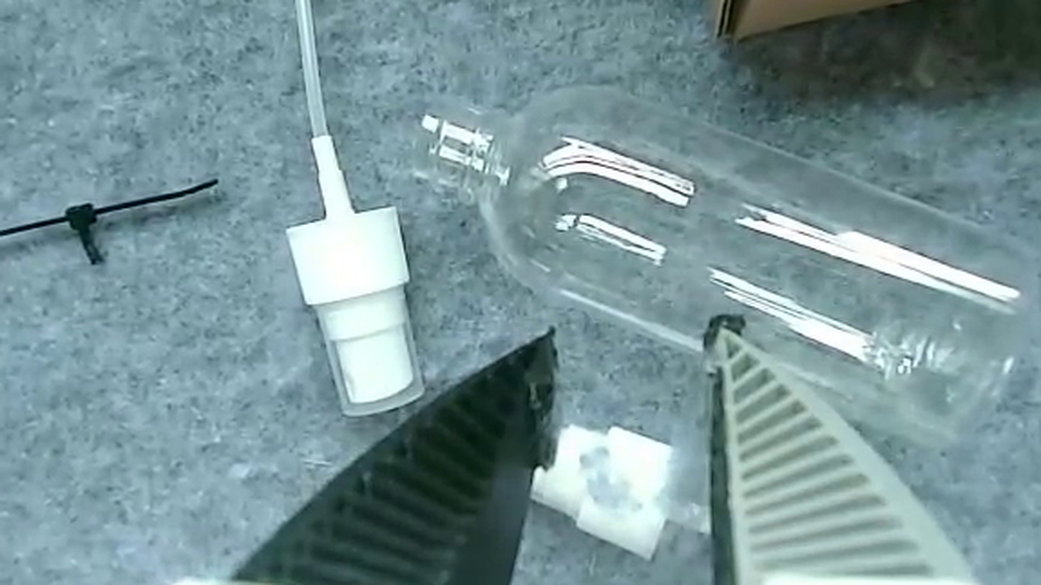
Input: Which side of the long thin tube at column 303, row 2 would you tap to send it away from the middle of the picture, right or left?
A. left
B. right
Output: B
Input: If a robot sorting these two by position mixed up its rule and ordered them right-to-left instead of left-to-right, which comes first, the long thin tube or the bottle at column 649, row 216?
A. the bottle
B. the long thin tube
Output: A
Input: If objects were handed over in order from the top of the image to the bottom, which of the long thin tube or the bottle at column 649, row 216 would be handed over last?
A. the long thin tube
B. the bottle
Output: B
